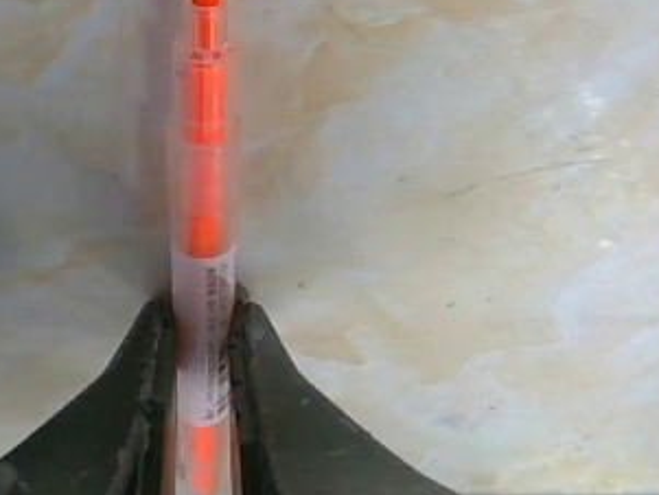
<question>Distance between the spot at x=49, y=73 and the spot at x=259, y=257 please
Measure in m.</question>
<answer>0.05m</answer>
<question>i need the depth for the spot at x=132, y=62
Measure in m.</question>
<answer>0.11m</answer>
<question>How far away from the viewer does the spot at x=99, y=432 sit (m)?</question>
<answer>0.09m</answer>
